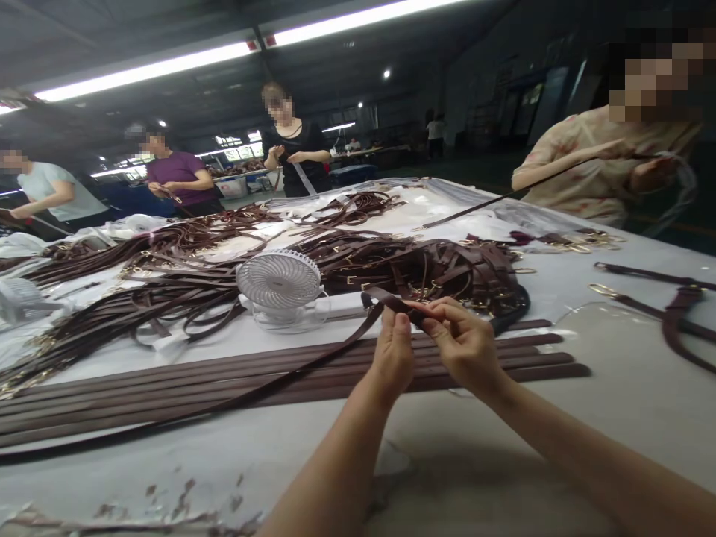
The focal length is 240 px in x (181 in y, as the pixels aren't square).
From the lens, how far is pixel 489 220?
859 millimetres

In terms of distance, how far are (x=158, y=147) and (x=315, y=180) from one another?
1106 millimetres

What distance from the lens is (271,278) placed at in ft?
1.44

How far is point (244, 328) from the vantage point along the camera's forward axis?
506 mm

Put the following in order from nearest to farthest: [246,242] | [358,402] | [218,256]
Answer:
[358,402]
[218,256]
[246,242]

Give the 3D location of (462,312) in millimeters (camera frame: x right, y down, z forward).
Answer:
(117, 68, 288)

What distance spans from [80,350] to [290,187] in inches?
68.18

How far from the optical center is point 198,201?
1846 millimetres

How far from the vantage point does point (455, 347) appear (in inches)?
10.15

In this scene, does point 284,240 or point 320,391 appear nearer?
point 320,391

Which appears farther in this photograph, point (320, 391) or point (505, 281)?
point (505, 281)

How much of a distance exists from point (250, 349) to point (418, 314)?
372 mm

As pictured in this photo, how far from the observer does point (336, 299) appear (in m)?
0.52

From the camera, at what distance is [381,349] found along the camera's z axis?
0.916 feet

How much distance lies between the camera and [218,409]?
328 millimetres

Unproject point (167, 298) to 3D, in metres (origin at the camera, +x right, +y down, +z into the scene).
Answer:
(-0.523, 0.109, 0.581)

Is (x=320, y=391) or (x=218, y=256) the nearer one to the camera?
(x=320, y=391)

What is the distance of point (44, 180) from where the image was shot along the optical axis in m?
1.59

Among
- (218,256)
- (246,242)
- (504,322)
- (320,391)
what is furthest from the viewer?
(246,242)

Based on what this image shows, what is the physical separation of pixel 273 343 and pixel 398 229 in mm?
694

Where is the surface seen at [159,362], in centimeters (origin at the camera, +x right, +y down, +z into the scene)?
(-41.2, 26.0, 43.7)

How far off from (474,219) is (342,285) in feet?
2.05

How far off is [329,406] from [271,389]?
101 mm
